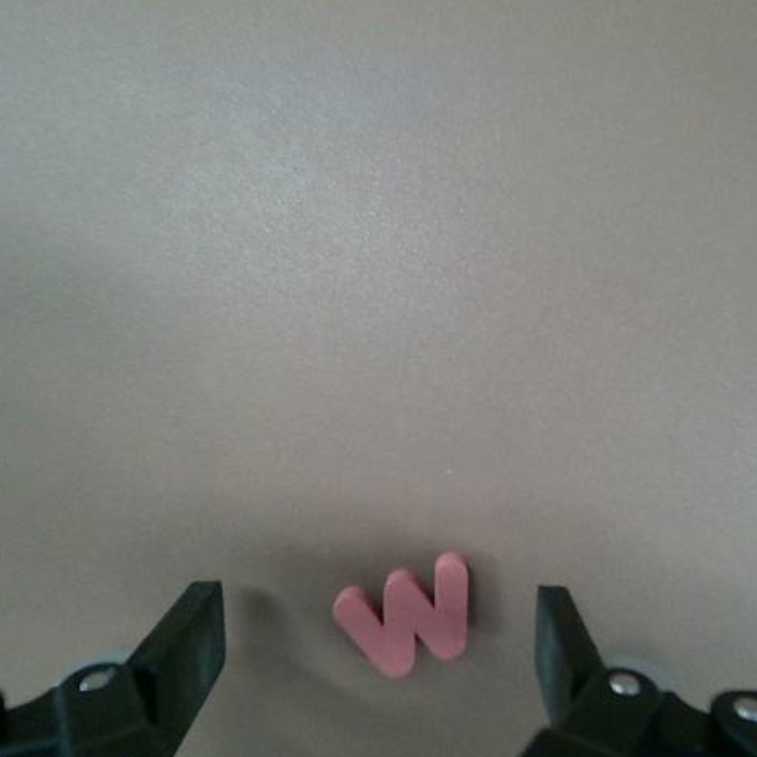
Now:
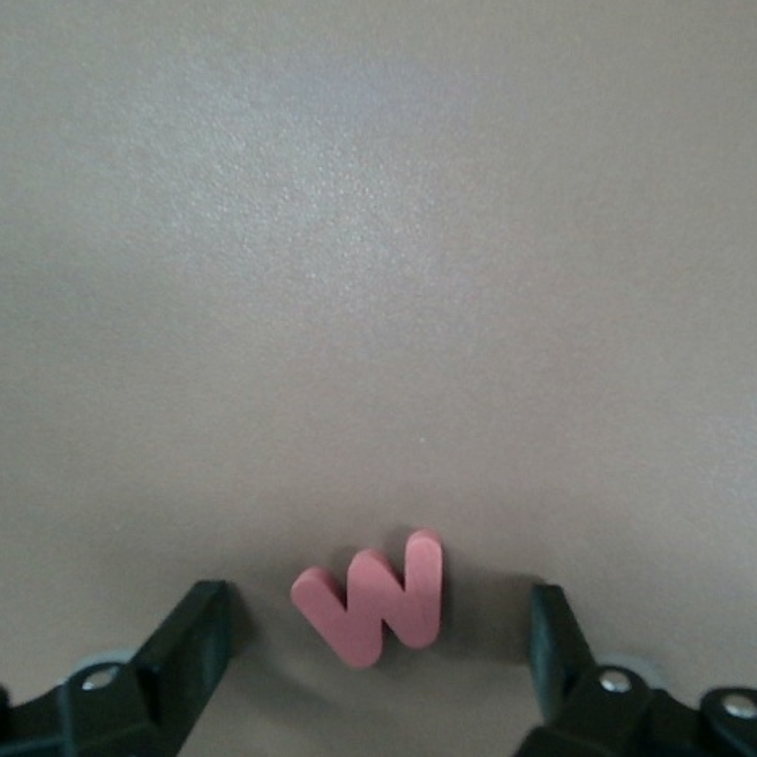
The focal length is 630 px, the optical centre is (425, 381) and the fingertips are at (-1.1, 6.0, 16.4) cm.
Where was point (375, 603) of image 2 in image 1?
[409, 618]
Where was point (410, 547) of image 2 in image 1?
[439, 568]
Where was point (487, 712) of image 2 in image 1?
[508, 716]
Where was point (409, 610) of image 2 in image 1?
[439, 625]
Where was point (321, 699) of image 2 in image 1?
[359, 704]
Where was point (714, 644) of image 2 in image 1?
[722, 650]
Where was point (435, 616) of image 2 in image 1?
[462, 631]
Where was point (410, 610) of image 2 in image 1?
[440, 625]
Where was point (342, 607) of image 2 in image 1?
[379, 622]
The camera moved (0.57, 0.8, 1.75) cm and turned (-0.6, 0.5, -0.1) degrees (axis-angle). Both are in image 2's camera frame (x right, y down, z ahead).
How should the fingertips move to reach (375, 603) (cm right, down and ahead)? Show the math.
Match in image 1: (409, 618)
Lens distortion: small
With the camera's turn undone = (409, 618) rotated by (0.6, -0.5, 0.1) degrees = (403, 611)
Disparity in x = 403 - 375 = 28 px
Pixels from centre = 403 - 425 = -22 px
Depth = (focal length * move right - pixels from centre * move ahead) / disparity = (630 * 0.57 - (-22) * 1.75) / 28 = (359.1 - (-38.5)) / 28 = 397.6 / 28 = 14.2 cm
Right of the camera = (x - centre x) * depth / focal length = (375 - 425) * 14.2 / 630 = -1.1 cm
Down from the camera = (y - centre y) * depth / focal length = (603 - 381) * 14.2 / 630 = 5.0 cm
From the fingertips = (right, down, depth) - fingertips = (-1.1, 5.0, 14.2) - (-1.1, 6.0, 16.4) = (0.0, -1.0, -2.2) cm
Would closing now pinch that exact spot? maybe
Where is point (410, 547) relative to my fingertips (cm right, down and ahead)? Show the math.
Match in image 1: (439, 568)
Lens distortion: small
With the camera's turn undone = (439, 568) rotated by (0.6, -0.5, 0.1) degrees = (433, 561)
Disparity in x = 433 - 410 = 23 px
Pixels from centre = 433 - 425 = 8 px
Depth = (focal length * move right - pixels from centre * move ahead) / disparity = (630 * 0.57 - 8 * 1.75) / 23 = (359.1 - 14) / 23 = 345.1 / 23 = 15.0 cm
Right of the camera = (x - centre x) * depth / focal length = (410 - 425) * 15.0 / 630 = -0.4 cm
Down from the camera = (y - centre y) * depth / focal length = (547 - 381) * 15.0 / 630 = 4.0 cm
From the fingertips = (right, down, depth) - fingertips = (-0.4, 4.0, 15.0) - (-1.1, 6.0, 16.4) = (0.7, -2.0, -1.4) cm
Would closing now pinch that exact spot? no
